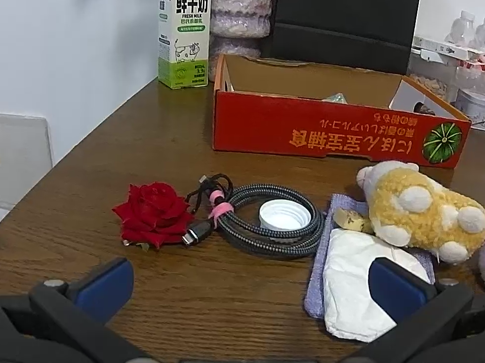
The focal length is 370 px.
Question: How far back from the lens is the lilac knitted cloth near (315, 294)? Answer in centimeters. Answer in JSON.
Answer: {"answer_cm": 22.8}

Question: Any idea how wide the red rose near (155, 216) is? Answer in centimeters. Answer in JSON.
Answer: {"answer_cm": 5.1}

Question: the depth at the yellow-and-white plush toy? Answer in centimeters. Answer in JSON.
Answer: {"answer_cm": 25.0}

